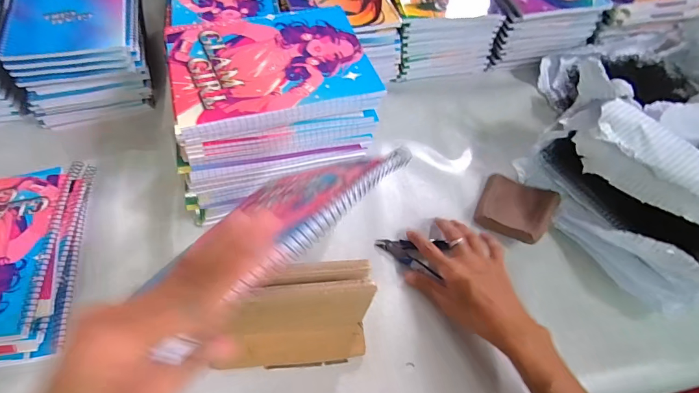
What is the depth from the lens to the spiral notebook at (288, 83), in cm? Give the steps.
Edges: (173, 111), (384, 83)
Actual size across the line of sight ≈ 21.9 cm
Size in pixels = √((384 − 173)² + (111 − 83)²) = 213 px
Focal length ≈ 360 px
Depth = focal length × actual size / size in pixels = 360 × 21.9 / 213 = 37.0 cm
